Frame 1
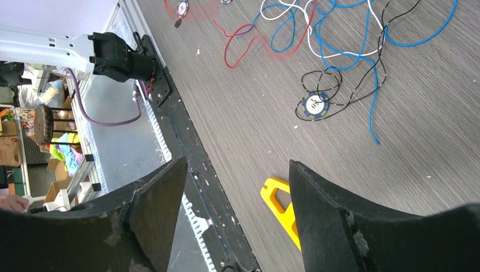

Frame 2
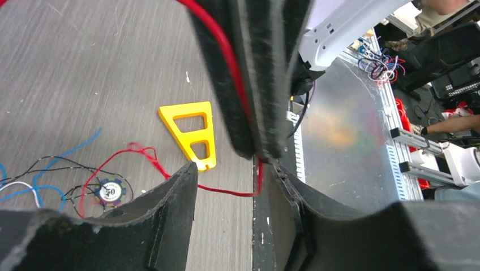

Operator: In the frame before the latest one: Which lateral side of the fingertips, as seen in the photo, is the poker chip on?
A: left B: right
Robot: B
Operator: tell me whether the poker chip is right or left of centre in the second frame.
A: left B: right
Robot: A
